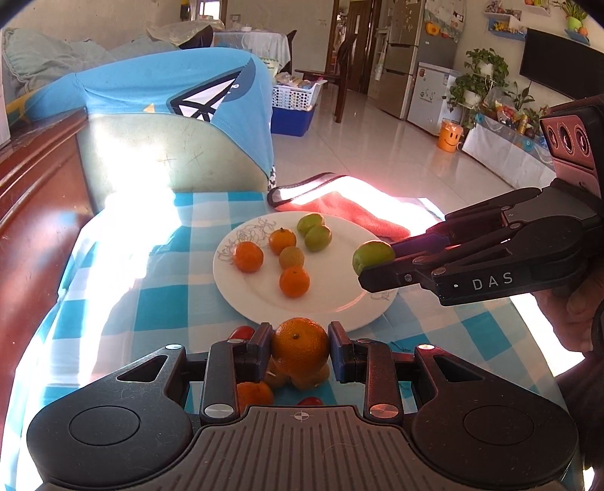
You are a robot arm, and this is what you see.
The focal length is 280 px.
Question: Work out how much farther the white plate near [339, 302] lies from the camera than the orange tangerine near [299, 348] does. A rough figure will do. Say it as you would aloud.
Answer: One hundred forty-seven millimetres

Question: Work out how much farther the point at [386, 139] lies from the camera than the point at [361, 277] does. A rough figure will do. Say it as you would aloud.
Answer: One thousand eight hundred sixty millimetres

Question: Work out how much farther the point at [443, 132] lies from the camera than the point at [526, 343] does. A rough figure will do. Say it as you would aloud.
Answer: One thousand seven hundred seventy millimetres

Question: What's the depth of the point at [158, 206] in this frame? A rough figure will do. Say it as you would aloud.
Answer: Three hundred eighty-nine millimetres

Question: depth of the point at [188, 172]
A rough figure will do. Say it as you would aloud.
Answer: Four hundred three millimetres

Question: Determine whether the point at [260, 126] is located at a distance greater than 250 millimetres from the camera.
Answer: Yep

